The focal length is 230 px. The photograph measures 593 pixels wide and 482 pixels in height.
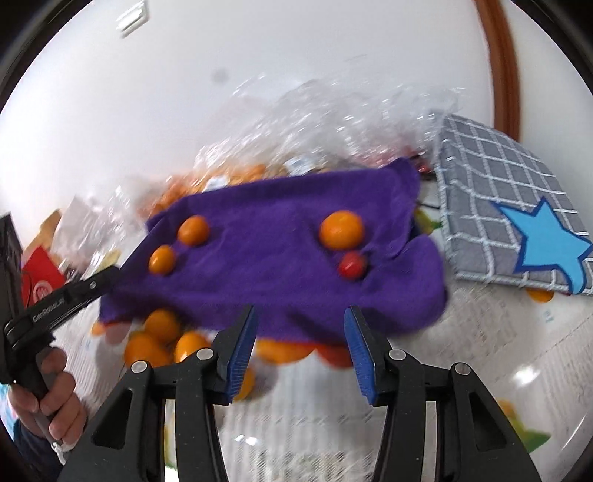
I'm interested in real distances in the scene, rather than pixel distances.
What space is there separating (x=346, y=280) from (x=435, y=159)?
0.221 m

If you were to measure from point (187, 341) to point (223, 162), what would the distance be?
1.140 ft

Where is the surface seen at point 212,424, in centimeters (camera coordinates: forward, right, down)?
(4.6, -2.4, 4.7)

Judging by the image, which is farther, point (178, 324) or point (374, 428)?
point (178, 324)

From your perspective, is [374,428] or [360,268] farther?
[360,268]

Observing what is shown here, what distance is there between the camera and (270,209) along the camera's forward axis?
0.305 metres

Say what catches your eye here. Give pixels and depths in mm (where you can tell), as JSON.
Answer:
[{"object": "red fruit", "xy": [352, 265], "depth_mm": 176}, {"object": "red packet", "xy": [41, 282]}, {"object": "blue star", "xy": [515, 220]}]

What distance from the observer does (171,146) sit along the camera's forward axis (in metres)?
0.431

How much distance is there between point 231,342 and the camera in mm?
81

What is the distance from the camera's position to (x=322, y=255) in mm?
199

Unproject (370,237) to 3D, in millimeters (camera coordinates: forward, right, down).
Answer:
(217, 68, -15)

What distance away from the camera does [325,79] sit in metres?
0.346

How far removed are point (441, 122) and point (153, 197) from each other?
51.3 cm

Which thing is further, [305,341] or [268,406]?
[305,341]

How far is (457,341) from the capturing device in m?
0.125

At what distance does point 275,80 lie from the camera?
0.349 metres

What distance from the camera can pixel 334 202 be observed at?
28.3 centimetres

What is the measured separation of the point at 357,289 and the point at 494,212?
0.618ft
